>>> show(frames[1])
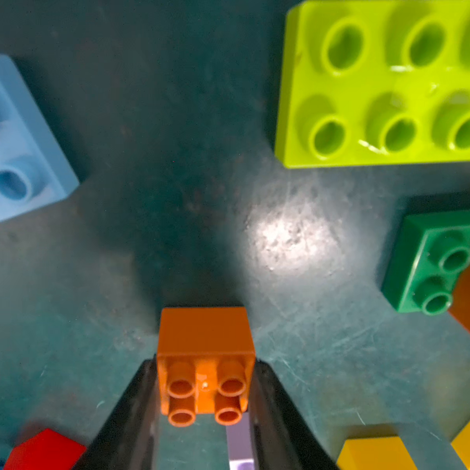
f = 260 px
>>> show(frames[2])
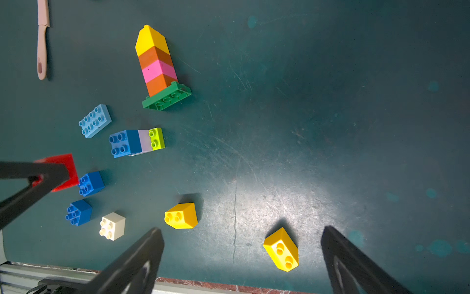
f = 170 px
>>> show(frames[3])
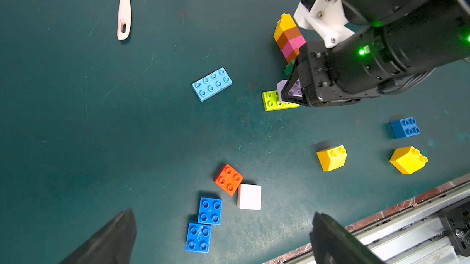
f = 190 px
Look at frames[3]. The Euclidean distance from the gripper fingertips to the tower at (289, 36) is 32.4 cm.
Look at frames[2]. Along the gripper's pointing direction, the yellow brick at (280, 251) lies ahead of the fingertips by 6.0 cm.
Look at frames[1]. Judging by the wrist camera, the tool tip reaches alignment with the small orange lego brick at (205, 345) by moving up.
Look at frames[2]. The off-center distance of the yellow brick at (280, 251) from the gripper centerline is 5.0 cm to the right.
